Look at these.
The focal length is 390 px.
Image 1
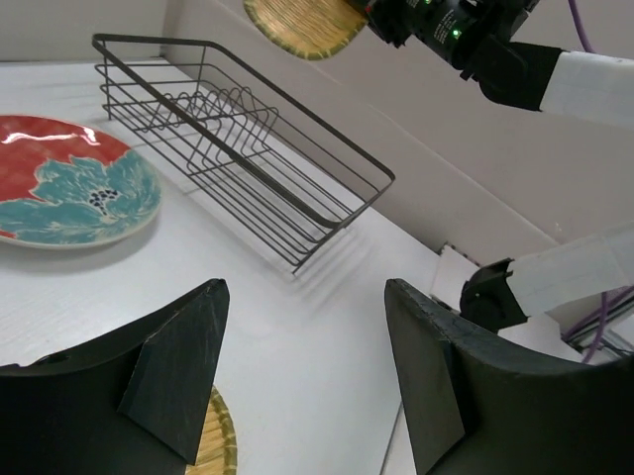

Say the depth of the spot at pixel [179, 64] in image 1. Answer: 0.801m
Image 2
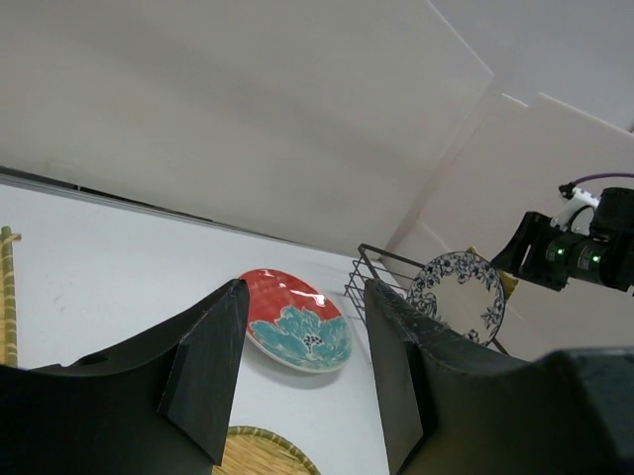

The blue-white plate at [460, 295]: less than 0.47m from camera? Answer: No
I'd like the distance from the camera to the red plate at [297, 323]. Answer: 0.614m
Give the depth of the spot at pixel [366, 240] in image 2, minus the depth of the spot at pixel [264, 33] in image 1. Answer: 0.533m
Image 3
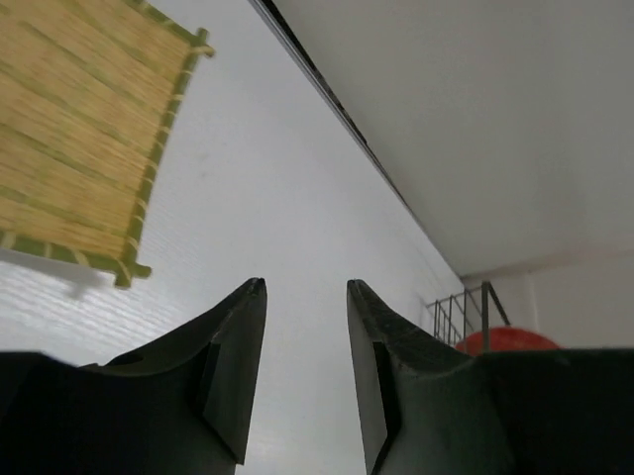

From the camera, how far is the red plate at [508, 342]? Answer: 0.671m
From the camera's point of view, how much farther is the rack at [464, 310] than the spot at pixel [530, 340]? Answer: 0.221m
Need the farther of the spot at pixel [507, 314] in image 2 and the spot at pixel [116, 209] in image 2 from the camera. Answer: The spot at pixel [507, 314] in image 2
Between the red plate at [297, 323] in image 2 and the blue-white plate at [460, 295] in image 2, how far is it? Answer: 0.318m
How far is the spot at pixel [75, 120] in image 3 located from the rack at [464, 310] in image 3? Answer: 0.849m
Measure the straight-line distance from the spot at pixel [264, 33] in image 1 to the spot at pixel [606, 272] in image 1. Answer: 0.486m
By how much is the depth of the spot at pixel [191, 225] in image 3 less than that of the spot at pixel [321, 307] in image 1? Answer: 0.184m
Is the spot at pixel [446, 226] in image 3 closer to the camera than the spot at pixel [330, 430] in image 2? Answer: No
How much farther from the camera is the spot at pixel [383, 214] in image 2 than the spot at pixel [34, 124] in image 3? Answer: 0.789m
